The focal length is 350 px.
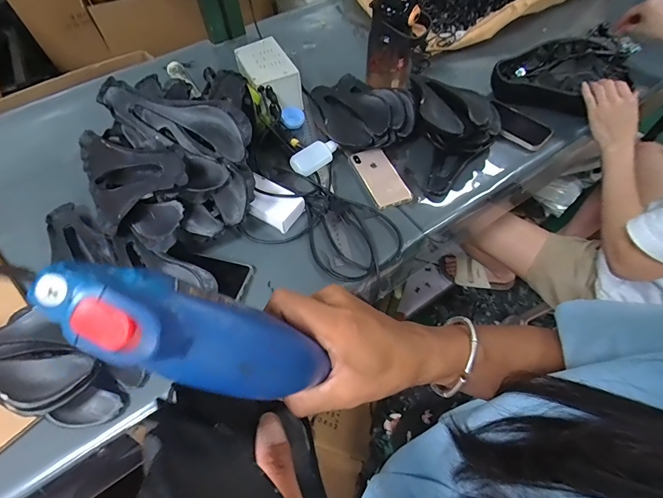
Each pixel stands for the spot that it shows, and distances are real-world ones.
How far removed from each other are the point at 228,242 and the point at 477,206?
0.488 meters

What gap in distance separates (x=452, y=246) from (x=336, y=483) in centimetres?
86.7

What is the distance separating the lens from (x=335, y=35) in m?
1.213

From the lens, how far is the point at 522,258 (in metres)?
0.875

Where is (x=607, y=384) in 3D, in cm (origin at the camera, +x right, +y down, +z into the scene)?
(16.5, 8.1, 21.2)

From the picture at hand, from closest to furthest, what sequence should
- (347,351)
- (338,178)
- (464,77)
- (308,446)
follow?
(347,351) < (308,446) < (338,178) < (464,77)

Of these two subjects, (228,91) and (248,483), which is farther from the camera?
(228,91)

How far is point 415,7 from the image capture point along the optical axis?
0.639 m

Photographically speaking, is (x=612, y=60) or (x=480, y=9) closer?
(x=612, y=60)

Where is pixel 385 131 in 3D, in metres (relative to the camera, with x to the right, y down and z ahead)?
(0.102, -0.222, 0.668)

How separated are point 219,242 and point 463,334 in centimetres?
45.8

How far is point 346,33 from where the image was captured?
118.8 cm

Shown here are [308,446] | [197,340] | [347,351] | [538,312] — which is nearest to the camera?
[197,340]

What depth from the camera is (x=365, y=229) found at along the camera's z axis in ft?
1.991

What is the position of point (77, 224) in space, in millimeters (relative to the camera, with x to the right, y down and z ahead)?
(-448, -43, 623)

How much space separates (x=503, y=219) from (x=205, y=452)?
0.851 meters

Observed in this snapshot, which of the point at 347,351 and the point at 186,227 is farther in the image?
the point at 186,227

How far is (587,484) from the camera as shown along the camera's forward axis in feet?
0.601

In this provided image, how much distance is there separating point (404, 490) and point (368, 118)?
0.589 metres

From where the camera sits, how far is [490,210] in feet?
2.819

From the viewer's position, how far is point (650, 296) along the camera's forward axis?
0.690 metres

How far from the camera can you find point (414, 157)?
0.702 meters

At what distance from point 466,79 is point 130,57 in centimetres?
122.7
